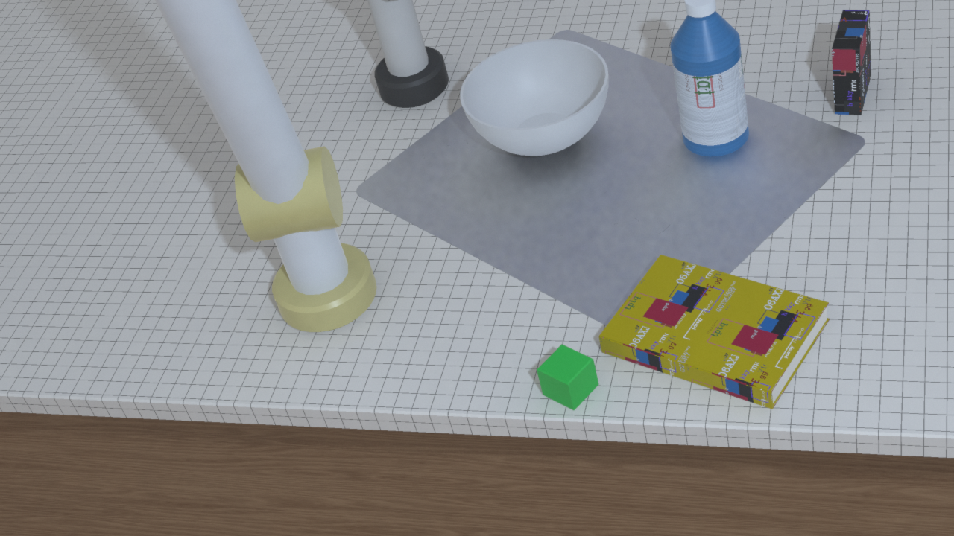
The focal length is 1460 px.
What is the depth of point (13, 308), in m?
1.58
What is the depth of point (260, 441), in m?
2.24
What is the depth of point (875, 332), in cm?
131.0
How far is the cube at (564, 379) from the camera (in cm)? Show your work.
Actual size ≈ 5.3 cm
Endpoints: (548, 397), (587, 356)
Size in pixels = √((587 − 548)² + (397 − 356)²) = 57 px
Distance from the camera = focal length × actual size / size in pixels = 1460 × 5.3 / 57 = 135.8 cm
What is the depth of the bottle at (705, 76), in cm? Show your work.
Actual size ≈ 6.8 cm
Endpoints: (675, 80), (743, 73)
Size in pixels = √((743 − 675)² + (80 − 73)²) = 68 px
Distance from the camera = focal length × actual size / size in pixels = 1460 × 6.8 / 68 = 146.0 cm
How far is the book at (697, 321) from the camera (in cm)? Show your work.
Actual size ≈ 17.5 cm
Endpoints: (627, 298), (805, 357)
Size in pixels = √((805 − 627)² + (357 − 298)²) = 188 px
Distance from the camera = focal length × actual size / size in pixels = 1460 × 17.5 / 188 = 135.9 cm
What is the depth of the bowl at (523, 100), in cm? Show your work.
Actual size ≈ 15.8 cm
Endpoints: (466, 115), (607, 80)
Size in pixels = √((607 − 466)² + (115 − 80)²) = 145 px
Distance from the camera = focal length × actual size / size in pixels = 1460 × 15.8 / 145 = 159.1 cm
